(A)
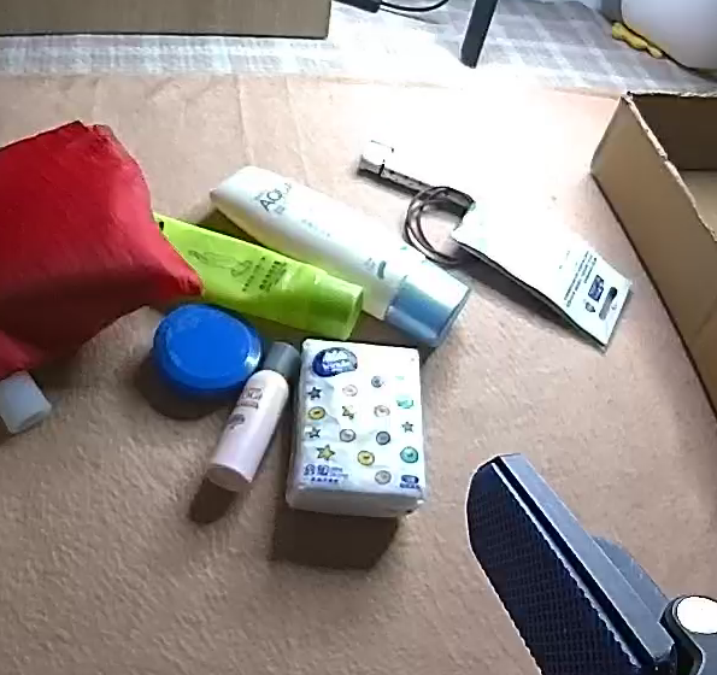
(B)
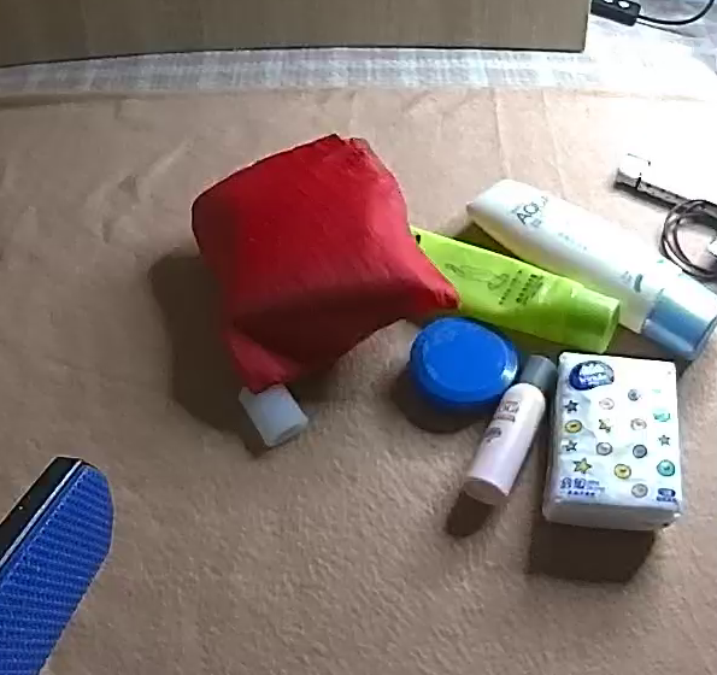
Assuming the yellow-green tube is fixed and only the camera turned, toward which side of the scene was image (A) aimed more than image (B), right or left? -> right
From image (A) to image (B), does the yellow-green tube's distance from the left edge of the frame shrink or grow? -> grow
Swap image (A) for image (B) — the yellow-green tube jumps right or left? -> right
